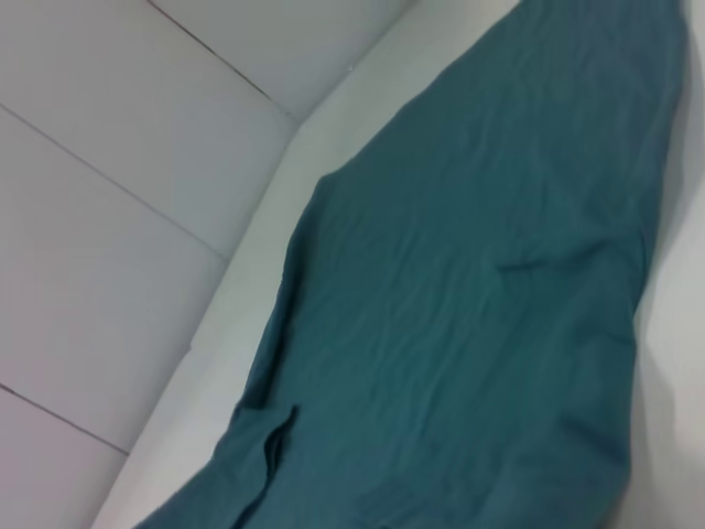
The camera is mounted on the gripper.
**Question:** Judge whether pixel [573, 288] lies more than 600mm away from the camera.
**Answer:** no

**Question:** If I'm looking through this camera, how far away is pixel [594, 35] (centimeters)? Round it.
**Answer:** 51

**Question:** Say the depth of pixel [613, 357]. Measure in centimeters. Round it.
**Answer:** 32

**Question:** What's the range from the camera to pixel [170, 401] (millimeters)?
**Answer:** 969

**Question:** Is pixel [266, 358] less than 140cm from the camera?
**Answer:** yes

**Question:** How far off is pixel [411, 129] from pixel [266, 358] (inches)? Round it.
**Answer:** 12

